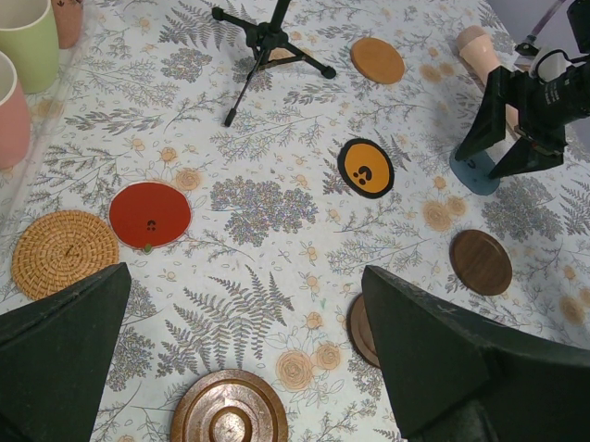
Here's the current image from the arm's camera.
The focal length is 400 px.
1. Moving the red coaster at [148, 209] toward the tripod stand at [266, 36]: is that a move to the left or to the right in this view?
(A) left
(B) right
B
2. Someone wants to drag the tripod stand at [266, 36] to the blue coaster at [470, 169]. Do they drag it right or left in the picture?
(A) right
(B) left
A
3. Destination is the blue coaster at [470, 169]. Moving the cork coaster at [67, 247] there: closer to the camera or farther from the camera?
(A) closer
(B) farther
B
4. Camera directions only: what left/right, up/down and forward/back move takes the tripod stand at [266, 36] to the tan wooden coaster at [230, 407]?
(A) left: 3.9 centimeters / up: 40.4 centimeters / back: 11.8 centimeters
(B) right: 3.9 centimeters / up: 40.4 centimeters / back: 11.8 centimeters
(C) left: 3.9 centimeters / down: 40.4 centimeters / back: 11.8 centimeters
(D) right: 3.9 centimeters / down: 40.4 centimeters / back: 11.8 centimeters
C
5. To reach the cork coaster at [67, 247] in this image, which way should the blue coaster at [470, 169] go vertically?
(A) down
(B) up
A
6. In the image, is the red coaster at [148, 209] down or up with respect to the tripod stand at [266, 36]?
(A) down
(B) up
A
